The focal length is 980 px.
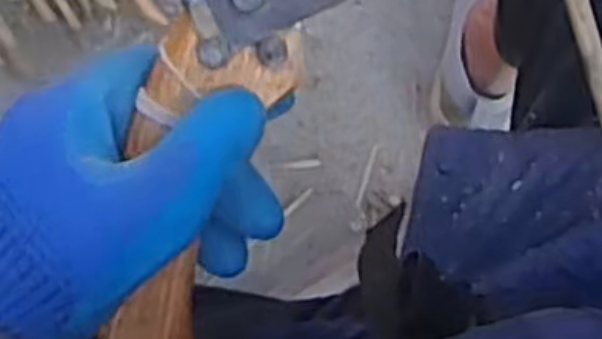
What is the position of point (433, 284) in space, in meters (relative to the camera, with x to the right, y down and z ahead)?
(0.061, 0.053, 0.447)

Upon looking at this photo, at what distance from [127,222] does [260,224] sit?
0.056 metres

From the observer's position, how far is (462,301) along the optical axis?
1.528ft

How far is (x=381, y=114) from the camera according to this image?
0.952m

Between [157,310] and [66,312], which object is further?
[157,310]

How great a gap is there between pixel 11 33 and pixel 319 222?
1.066 ft

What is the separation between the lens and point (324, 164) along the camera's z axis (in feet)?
3.125

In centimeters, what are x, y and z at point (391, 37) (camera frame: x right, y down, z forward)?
(8.8, -12.8, 95.0)

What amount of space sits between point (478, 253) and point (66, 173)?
244mm

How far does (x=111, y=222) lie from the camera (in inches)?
12.72

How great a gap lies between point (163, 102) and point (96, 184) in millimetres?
38

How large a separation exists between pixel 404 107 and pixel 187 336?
0.607 m

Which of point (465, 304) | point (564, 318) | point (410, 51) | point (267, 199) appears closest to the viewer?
point (267, 199)

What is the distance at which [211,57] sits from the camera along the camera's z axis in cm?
33.6

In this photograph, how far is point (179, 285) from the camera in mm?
367

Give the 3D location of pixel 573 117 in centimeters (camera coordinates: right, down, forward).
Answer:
(16.1, -3.1, 56.9)

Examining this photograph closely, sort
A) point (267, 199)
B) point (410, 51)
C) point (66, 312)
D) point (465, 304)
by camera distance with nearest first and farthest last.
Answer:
point (66, 312) < point (267, 199) < point (465, 304) < point (410, 51)

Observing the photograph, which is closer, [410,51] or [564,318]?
[564,318]

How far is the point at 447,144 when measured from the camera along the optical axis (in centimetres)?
50.4

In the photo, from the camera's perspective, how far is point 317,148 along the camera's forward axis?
952mm

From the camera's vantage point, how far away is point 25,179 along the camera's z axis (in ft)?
1.067

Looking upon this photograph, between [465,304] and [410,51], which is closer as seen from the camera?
[465,304]
